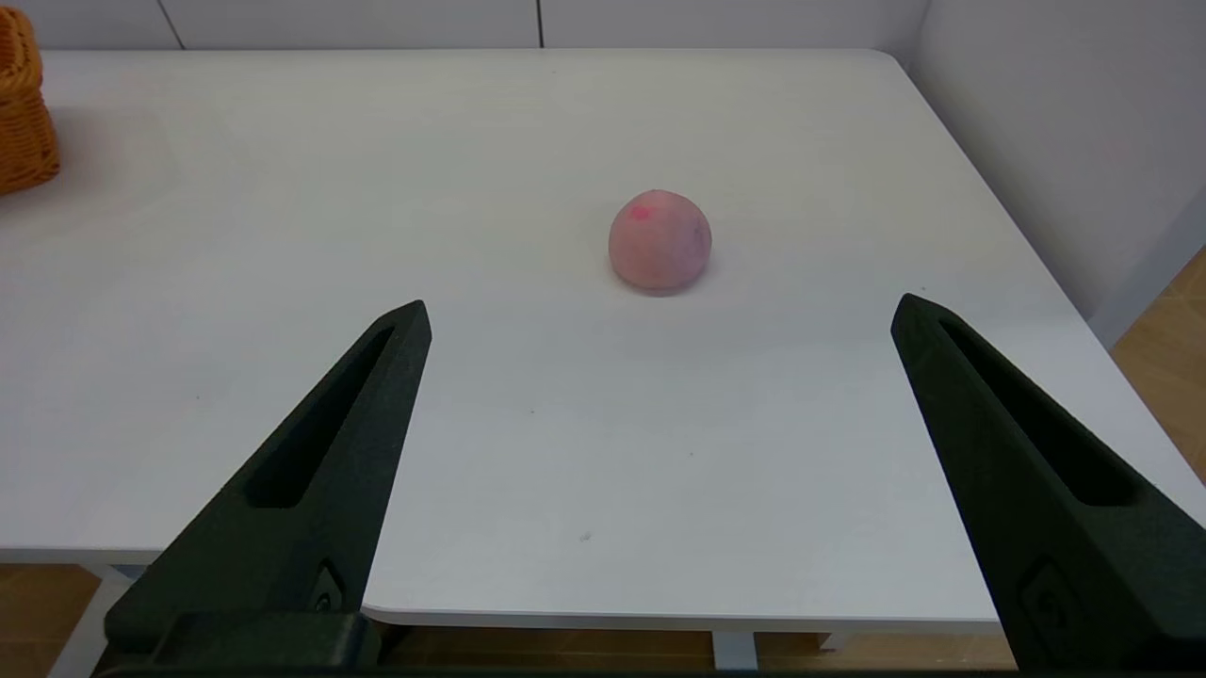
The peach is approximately 60 mm in width.
